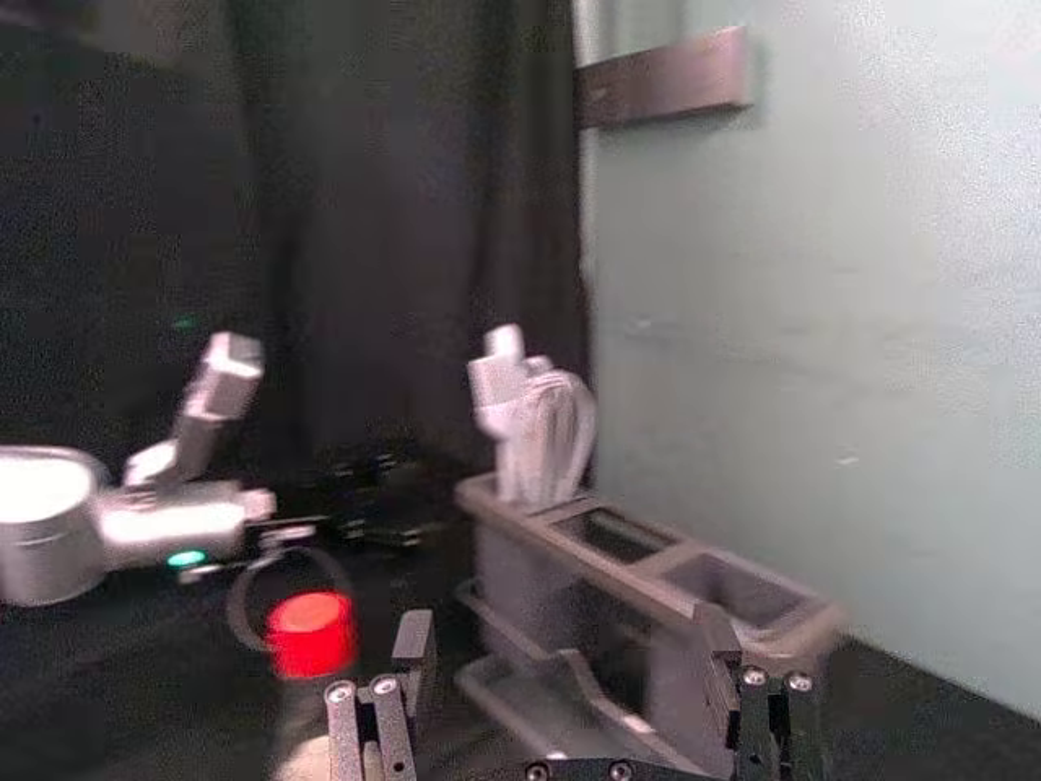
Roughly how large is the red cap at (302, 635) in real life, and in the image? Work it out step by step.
Real size ≈ 3.4 cm
Opposite edges: (269, 640), (353, 629)
Apparent size = √((353 − 269)² + (640 − 629)²) = 85 px
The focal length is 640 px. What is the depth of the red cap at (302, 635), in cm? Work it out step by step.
Distance from the camera = focal length × real size ÷ apparent size = 640 × 3.4 ÷ 85 = 25.6 cm
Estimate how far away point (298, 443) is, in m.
0.924
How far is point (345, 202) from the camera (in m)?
0.874
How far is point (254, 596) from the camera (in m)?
0.553
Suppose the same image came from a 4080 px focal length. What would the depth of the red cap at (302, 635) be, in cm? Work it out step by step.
Distance from the camera = focal length × real size ÷ apparent size = 4080 × 3.4 ÷ 85 = 163.2 cm
